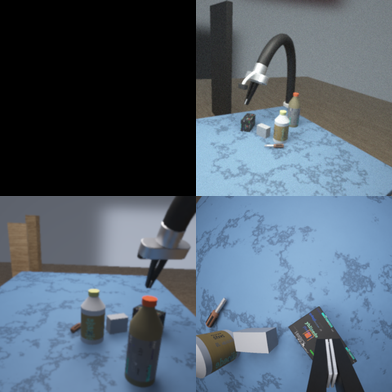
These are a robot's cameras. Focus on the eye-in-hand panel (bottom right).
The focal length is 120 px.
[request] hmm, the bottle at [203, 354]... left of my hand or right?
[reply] left
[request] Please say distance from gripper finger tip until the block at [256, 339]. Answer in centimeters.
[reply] 13.0 centimeters
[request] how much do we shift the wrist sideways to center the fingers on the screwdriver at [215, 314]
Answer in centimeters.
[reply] left by 21.6 centimeters
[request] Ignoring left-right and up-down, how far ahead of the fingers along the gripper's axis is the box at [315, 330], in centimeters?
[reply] 6.6 centimeters
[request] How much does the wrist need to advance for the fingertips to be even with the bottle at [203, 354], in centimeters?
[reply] 1.3 centimeters
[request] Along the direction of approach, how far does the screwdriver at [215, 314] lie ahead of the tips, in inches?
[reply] 4.4 inches
